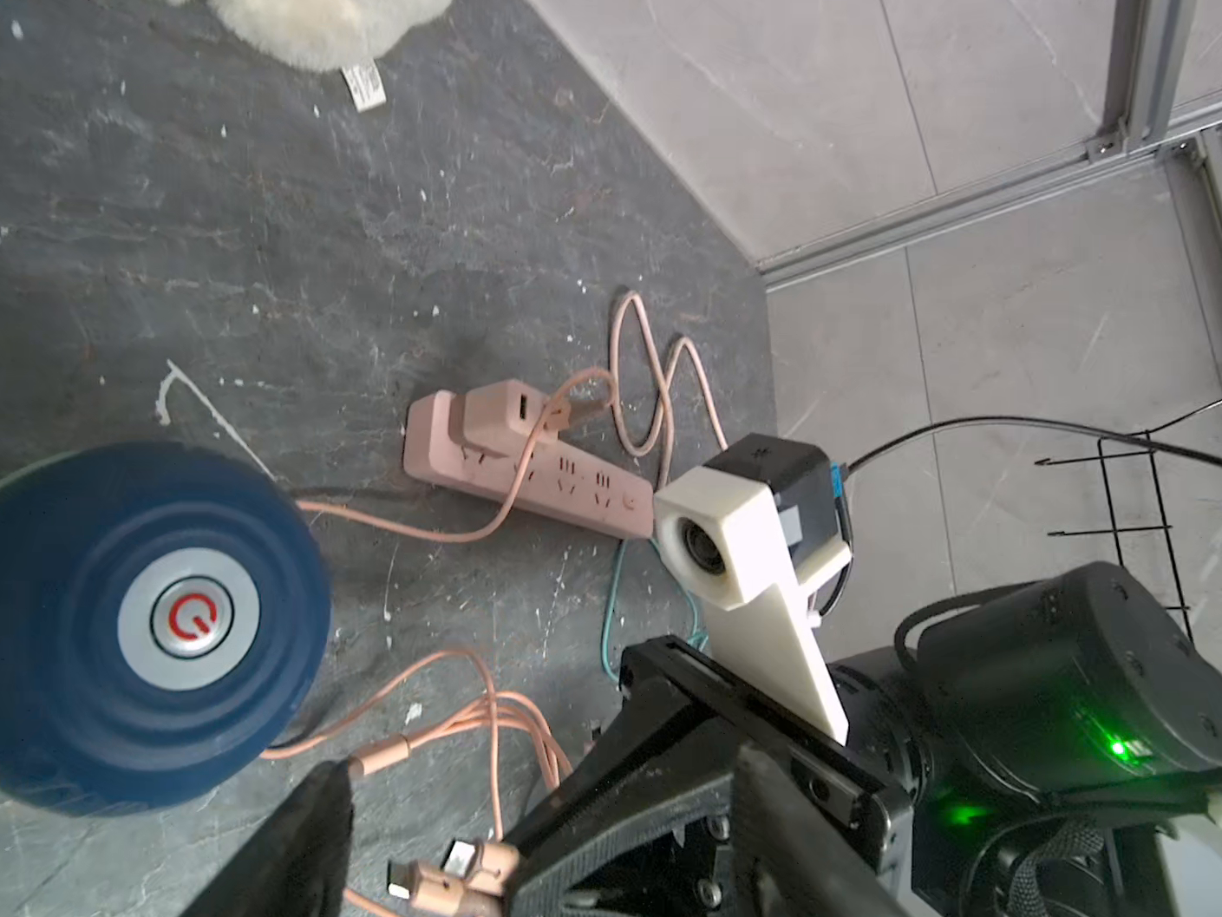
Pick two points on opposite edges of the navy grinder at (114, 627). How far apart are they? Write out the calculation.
Physical size ≈ 7.3 cm
Edges: (82, 452), (149, 808)
Apparent size = √((149 - 82)² + (808 - 452)²) = 362 px
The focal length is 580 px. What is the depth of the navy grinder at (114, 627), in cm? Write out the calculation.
Depth = focal length × physical size / apparent size = 580 × 7.3 / 362 = 11.7 cm
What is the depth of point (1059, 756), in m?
0.178
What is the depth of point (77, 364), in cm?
21.7
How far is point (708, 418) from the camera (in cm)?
64.4
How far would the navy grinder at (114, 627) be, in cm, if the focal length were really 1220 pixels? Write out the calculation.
Depth = focal length × physical size / apparent size = 1220 × 7.3 / 362 = 24.6 cm
